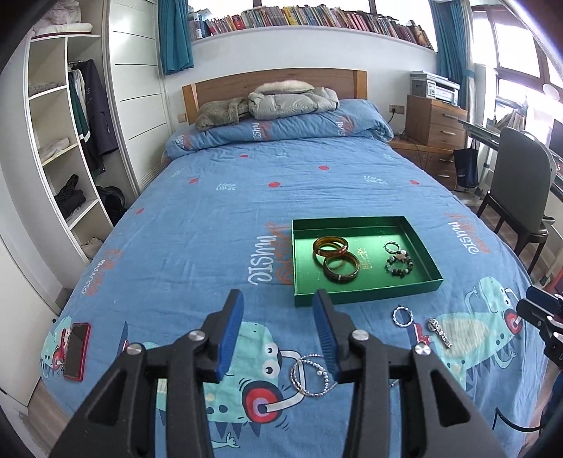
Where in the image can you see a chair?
(517,197)

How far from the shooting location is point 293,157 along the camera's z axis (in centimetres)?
98.7

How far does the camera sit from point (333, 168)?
85.4 cm

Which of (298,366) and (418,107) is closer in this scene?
(298,366)

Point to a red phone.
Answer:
[76, 351]

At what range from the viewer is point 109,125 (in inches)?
36.30

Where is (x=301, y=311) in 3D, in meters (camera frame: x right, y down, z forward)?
(0.039, 0.130, 0.360)

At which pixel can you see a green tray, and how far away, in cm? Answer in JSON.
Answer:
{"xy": [366, 294], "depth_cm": 34.5}

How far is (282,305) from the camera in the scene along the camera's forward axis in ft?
1.222

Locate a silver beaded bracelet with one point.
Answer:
(310, 375)

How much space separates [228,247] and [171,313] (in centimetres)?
20.6

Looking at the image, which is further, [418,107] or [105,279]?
[418,107]

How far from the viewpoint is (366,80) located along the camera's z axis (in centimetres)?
136.3

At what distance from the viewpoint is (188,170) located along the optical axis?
1.003 m

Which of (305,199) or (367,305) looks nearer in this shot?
(367,305)

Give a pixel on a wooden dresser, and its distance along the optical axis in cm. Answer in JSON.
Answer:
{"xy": [436, 122], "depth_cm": 125.1}

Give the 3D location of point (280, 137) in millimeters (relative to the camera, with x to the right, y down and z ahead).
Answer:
(14, -628, 1258)

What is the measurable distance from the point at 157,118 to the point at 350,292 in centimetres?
193.6

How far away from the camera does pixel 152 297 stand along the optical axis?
0.407m

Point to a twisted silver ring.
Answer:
[403,316]

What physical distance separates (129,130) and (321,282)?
1545mm

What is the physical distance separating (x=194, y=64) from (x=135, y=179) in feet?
3.679

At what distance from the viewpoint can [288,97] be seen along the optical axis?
3.893ft
